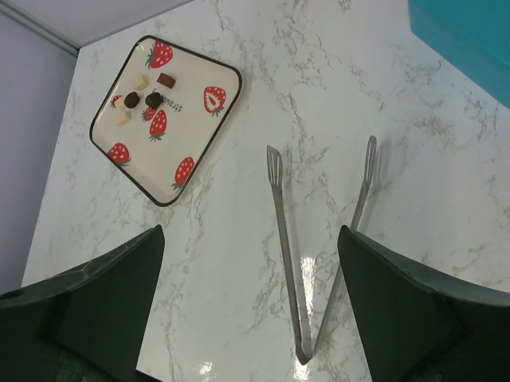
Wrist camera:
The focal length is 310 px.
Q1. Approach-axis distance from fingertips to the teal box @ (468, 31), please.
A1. 22.4cm

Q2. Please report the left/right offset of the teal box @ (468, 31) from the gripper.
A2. right by 20.8cm

